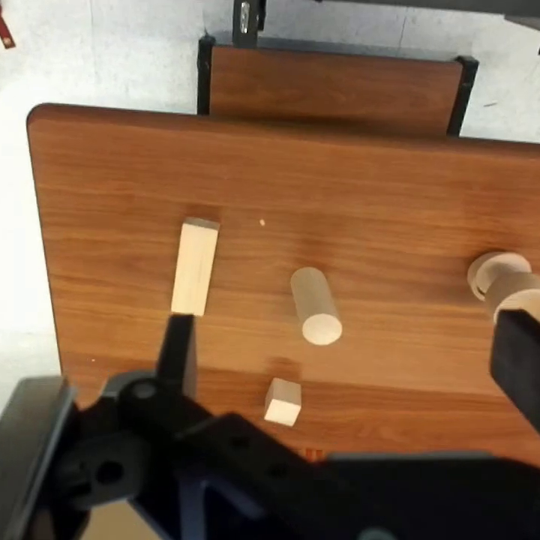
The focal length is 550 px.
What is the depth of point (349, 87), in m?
1.071
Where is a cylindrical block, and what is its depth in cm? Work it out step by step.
Pixel: (322, 327)
Opposite edges: (297, 312), (333, 300)
Size in pixels = sqrt((333 - 297)**2 + (312 - 300)**2) = 38 px
Physical size ~ 3.0 cm
Distance from the camera = focal length * physical size / size in pixels = 550 * 3.0 / 38 = 43.4 cm
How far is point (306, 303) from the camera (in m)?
0.439
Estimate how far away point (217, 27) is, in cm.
108.9
